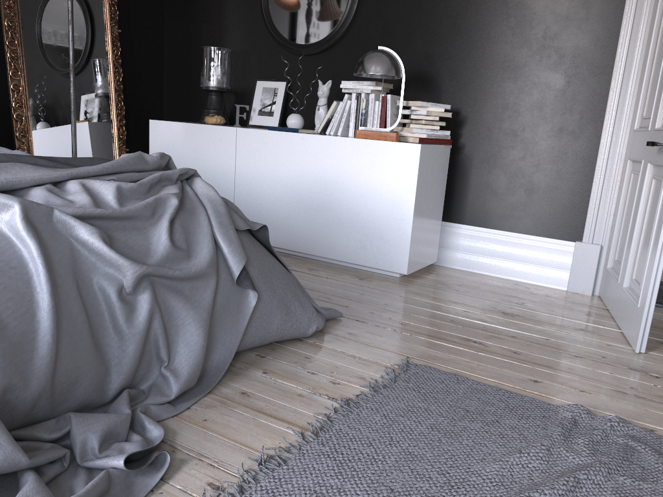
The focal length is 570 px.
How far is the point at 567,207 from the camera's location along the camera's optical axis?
3.79m

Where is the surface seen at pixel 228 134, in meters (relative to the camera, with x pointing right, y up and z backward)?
(-0.78, 0.95, -4.32)

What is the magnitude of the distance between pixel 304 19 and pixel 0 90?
91.3 inches

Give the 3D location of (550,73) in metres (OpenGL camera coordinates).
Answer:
(1.42, 1.21, -3.72)

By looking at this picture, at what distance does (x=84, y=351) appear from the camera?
1736 millimetres

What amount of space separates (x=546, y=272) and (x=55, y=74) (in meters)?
3.91

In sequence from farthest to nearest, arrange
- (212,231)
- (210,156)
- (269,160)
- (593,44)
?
1. (210,156)
2. (269,160)
3. (593,44)
4. (212,231)

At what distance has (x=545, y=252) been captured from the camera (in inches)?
153

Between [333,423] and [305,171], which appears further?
[305,171]

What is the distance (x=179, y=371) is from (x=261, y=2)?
368 centimetres

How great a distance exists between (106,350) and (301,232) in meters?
2.39

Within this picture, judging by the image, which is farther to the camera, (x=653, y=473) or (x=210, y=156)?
(x=210, y=156)

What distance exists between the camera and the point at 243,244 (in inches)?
96.1

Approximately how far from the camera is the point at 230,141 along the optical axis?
14.2 feet

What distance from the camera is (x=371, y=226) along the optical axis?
3.82 meters

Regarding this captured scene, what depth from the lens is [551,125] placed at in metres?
3.76

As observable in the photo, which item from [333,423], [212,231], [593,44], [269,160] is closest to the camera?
[333,423]

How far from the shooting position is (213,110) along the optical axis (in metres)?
4.86

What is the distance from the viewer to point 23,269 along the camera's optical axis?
5.44ft

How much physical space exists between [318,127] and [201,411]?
2828 mm

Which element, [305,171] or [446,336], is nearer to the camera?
[446,336]

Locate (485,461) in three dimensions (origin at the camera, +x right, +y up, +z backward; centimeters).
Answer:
(47, -61, -175)

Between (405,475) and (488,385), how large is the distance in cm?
77
